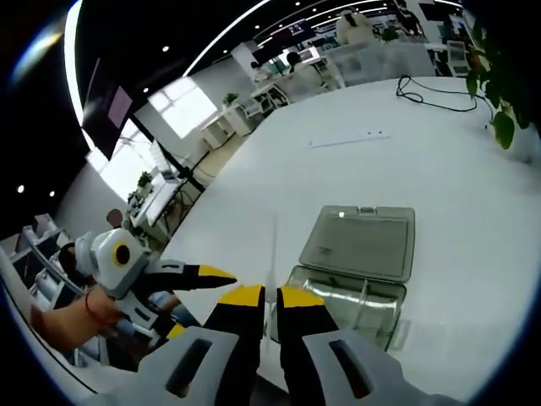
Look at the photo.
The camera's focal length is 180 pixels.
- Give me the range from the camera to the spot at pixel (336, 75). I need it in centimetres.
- 130.0 centimetres
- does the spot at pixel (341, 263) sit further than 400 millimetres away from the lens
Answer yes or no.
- no
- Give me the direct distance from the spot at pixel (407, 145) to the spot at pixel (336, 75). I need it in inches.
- 59.9 inches
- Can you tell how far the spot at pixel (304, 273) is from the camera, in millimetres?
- 246 millimetres
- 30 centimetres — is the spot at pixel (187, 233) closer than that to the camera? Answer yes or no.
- no
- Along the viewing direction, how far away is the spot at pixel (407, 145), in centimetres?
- 31.5 centimetres
